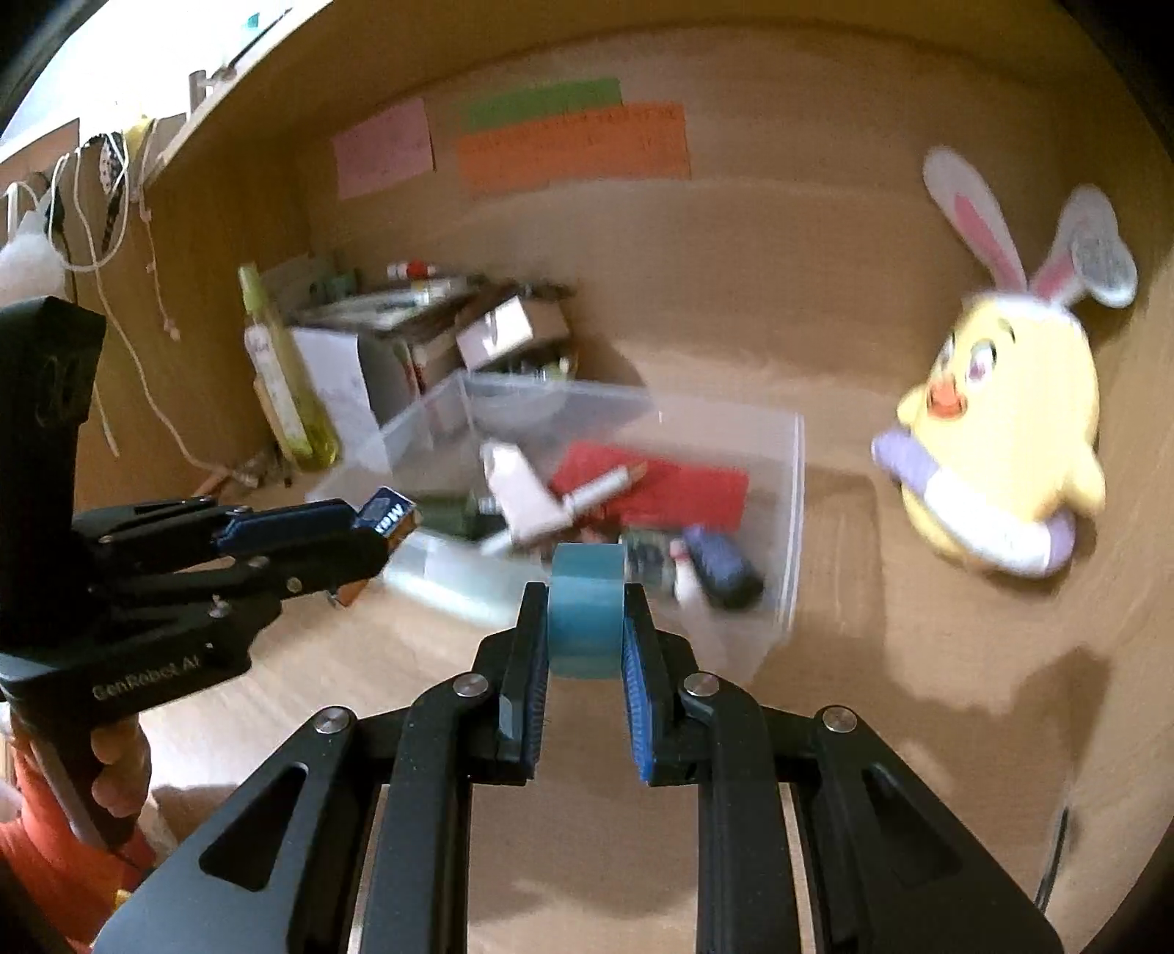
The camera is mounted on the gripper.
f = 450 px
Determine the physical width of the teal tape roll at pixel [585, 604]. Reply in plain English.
The teal tape roll at pixel [585, 604] has a width of 0.7 inches.

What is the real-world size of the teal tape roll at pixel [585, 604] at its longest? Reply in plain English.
Judging from the image, the teal tape roll at pixel [585, 604] is about 1.4 inches long.

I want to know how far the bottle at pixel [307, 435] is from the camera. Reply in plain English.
The z-distance from the camera to the bottle at pixel [307, 435] is 15.1 inches.

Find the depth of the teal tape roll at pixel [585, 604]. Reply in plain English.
Measured from the camera, the teal tape roll at pixel [585, 604] is 4.1 inches away.

